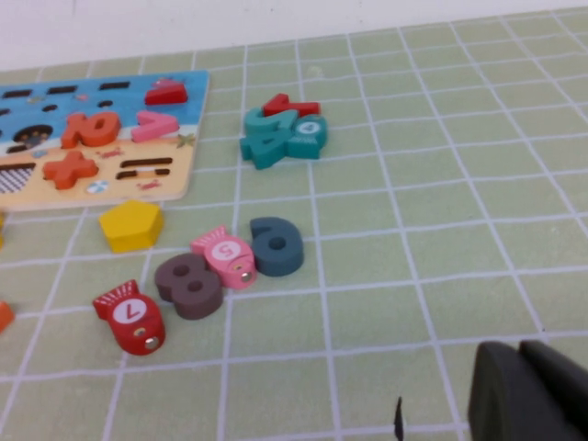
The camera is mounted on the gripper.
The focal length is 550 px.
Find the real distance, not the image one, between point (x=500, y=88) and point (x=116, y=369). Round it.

Somewhere around 34 cm.

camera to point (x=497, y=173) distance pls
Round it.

It's about 35 cm away.

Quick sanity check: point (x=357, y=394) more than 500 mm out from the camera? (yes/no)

No

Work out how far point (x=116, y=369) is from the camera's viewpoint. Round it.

The depth is 26 cm.

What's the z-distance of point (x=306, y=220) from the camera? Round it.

It's roughly 33 cm from the lens.

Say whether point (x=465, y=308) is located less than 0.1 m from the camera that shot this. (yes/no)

No

